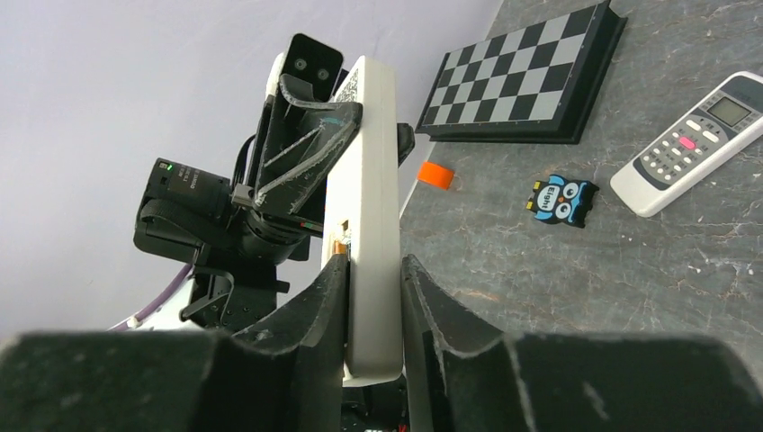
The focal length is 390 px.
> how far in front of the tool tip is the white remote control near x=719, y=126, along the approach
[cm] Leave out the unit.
17.7
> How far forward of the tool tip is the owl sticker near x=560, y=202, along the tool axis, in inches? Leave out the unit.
7.7
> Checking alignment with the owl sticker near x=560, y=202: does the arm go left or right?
right
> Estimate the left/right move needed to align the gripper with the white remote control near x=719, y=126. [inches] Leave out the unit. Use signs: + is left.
-11.1
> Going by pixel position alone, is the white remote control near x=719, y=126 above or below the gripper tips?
above
